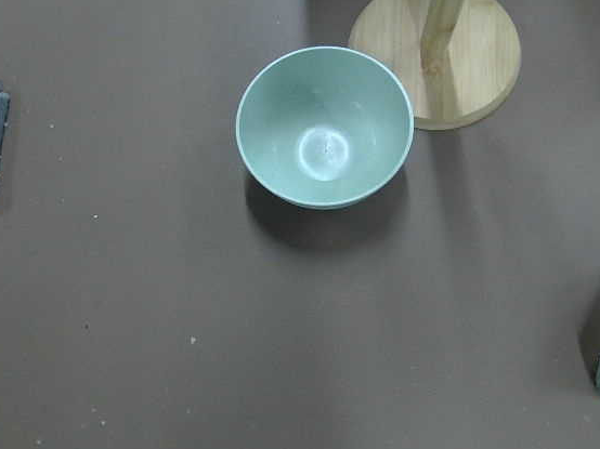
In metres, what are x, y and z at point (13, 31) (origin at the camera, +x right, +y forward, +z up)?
(-0.282, 0.487, 0.190)

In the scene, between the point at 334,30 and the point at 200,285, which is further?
the point at 334,30

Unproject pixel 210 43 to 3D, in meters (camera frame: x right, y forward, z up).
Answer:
(-0.084, 0.466, 0.170)

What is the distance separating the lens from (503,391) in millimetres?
370

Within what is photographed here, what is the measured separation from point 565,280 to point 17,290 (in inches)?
17.37

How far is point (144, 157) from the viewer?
441mm

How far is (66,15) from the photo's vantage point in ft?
1.60

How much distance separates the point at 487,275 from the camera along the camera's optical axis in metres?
0.39

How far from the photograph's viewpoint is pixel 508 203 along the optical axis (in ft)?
1.33

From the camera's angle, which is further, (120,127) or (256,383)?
(120,127)

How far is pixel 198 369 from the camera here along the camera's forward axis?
0.39m

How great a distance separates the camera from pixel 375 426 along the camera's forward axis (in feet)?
1.22

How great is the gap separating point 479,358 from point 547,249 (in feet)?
0.34

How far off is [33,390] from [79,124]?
9.02 inches

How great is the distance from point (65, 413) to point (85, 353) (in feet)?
0.15

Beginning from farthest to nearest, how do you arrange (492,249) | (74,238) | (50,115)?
(50,115) > (74,238) > (492,249)

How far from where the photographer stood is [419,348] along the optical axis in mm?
382

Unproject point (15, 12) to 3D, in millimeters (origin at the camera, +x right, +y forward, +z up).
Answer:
(-284, 493, 212)

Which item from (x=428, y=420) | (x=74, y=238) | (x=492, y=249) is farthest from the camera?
(x=74, y=238)

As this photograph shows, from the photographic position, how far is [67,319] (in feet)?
1.34

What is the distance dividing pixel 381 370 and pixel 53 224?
0.983 feet

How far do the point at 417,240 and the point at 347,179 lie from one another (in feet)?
0.25

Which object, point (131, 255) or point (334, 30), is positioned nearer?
point (131, 255)
